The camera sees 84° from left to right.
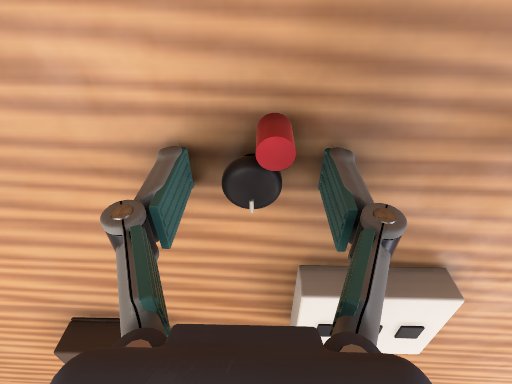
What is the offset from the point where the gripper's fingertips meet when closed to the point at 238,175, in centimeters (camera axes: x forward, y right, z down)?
(-1.3, -0.7, -0.1)

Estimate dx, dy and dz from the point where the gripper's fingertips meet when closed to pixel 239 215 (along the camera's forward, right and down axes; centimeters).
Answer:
(3.0, -0.9, 2.0)

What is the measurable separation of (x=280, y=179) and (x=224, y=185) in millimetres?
25

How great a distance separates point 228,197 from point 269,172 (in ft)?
0.077

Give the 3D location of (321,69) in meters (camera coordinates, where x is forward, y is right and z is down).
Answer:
(0.114, 0.026, -0.049)

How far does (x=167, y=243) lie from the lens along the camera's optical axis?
11.6 cm

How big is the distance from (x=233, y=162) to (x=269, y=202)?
2.5 centimetres

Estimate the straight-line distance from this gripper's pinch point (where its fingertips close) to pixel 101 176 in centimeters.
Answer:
8.3

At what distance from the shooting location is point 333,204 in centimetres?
11.9

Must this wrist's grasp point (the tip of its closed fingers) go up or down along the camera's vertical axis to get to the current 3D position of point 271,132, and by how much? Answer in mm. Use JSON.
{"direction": "up", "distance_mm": 17}

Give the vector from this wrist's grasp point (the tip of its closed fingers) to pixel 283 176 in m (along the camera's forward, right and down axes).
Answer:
(0.011, 0.015, -0.002)

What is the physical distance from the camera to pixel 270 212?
0.164 metres

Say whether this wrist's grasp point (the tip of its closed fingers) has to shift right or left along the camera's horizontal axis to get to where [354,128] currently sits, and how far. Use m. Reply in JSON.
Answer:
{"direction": "right", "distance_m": 0.045}

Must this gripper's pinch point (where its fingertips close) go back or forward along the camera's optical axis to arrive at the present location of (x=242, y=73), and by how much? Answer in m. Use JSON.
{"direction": "back", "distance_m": 0.021}

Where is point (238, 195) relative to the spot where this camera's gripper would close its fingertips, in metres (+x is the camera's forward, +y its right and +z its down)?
(-0.006, -0.008, 0.008)

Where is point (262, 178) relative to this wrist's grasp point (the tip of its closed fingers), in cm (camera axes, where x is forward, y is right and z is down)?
(-1.2, 0.3, 0.0)

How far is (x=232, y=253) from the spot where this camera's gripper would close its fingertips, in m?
0.071

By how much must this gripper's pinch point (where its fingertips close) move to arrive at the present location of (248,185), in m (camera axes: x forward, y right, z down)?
(-0.010, -0.003, 0.003)

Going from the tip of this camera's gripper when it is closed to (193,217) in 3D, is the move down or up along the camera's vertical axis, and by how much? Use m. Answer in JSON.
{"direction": "down", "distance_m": 0.021}

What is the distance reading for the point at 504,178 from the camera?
14.5cm
